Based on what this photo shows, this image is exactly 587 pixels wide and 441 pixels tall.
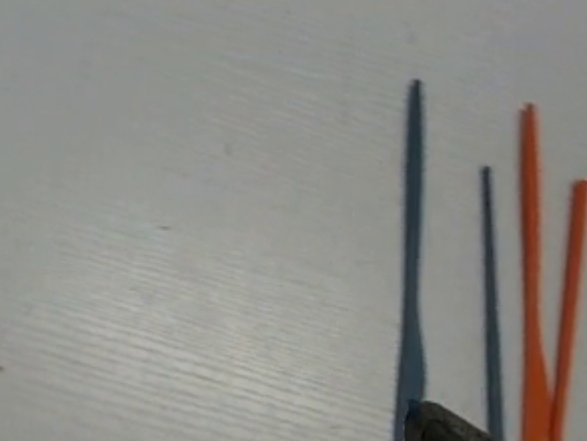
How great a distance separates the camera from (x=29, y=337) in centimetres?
34.2

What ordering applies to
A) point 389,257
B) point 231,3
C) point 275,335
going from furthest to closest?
1. point 231,3
2. point 389,257
3. point 275,335

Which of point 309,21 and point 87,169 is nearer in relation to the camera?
point 87,169

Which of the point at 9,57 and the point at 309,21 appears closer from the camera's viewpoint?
the point at 9,57

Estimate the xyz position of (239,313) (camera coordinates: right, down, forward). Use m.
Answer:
(-0.026, 0.044, 0.369)

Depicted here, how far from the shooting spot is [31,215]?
0.36 m

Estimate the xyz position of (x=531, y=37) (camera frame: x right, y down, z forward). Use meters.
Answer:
(0.128, -0.098, 0.459)

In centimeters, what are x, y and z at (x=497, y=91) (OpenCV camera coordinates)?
(10.7, -6.7, 44.3)

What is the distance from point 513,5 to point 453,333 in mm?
191

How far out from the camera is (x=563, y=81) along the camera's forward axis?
0.46 metres

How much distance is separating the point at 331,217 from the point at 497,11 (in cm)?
15.7

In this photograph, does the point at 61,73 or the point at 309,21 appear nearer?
the point at 61,73

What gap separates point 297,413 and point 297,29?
0.652 feet

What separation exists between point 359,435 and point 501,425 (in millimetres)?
72

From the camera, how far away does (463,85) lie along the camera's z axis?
0.44m

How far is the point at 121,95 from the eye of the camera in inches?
15.39

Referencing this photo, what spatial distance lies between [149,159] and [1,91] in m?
0.08

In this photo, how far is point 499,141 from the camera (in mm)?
433

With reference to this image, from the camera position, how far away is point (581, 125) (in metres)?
0.45

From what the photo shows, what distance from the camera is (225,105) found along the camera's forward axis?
0.40m

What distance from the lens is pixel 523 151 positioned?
43.3 centimetres

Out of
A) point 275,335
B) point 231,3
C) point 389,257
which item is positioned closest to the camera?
point 275,335

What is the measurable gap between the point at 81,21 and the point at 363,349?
0.21 meters
